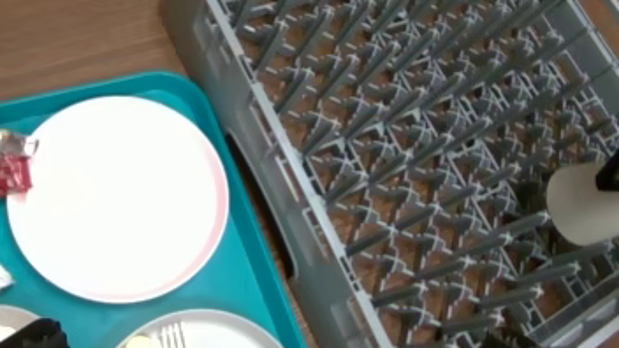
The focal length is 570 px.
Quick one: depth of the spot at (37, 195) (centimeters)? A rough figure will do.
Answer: 47 centimeters
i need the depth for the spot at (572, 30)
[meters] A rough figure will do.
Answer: 0.74 meters
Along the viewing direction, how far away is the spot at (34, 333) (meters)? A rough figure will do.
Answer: 0.08 meters
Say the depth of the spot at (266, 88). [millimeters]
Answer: 593 millimeters
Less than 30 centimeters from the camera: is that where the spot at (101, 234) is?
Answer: nope
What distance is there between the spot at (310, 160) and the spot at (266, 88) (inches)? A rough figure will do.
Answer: 4 inches
